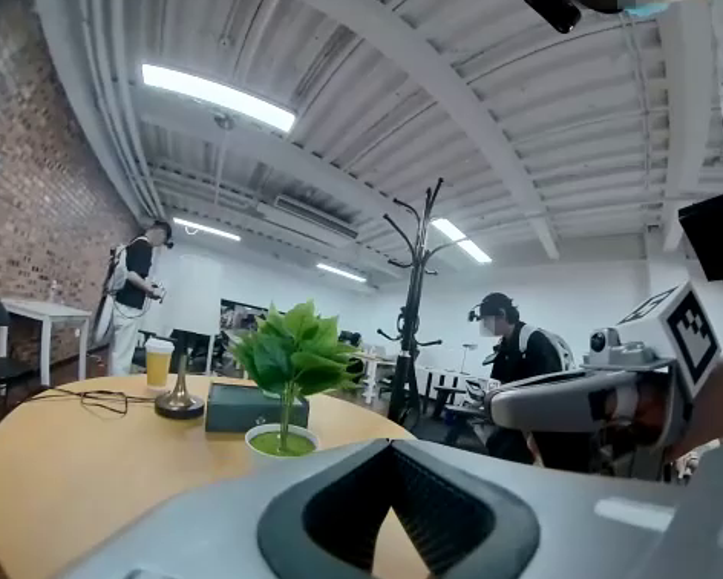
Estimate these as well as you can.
Can you estimate how far the plant at (290, 353) is from the spot at (256, 163)? In feet, please. Leave out the unit.
=> 11.1
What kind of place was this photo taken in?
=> An indoor office or workshop space
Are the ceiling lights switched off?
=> No, they are on
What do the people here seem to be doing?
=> Working with headgear and handheld devices
I'm trying to figure out how much farther back the spot at (524, 290) is than the spot at (466, 189). Any idea? In feet, please. Leave out the unit.
=> 1.8
Is the plant at (290, 353) more distant from the camera than 2 ft?
=> no
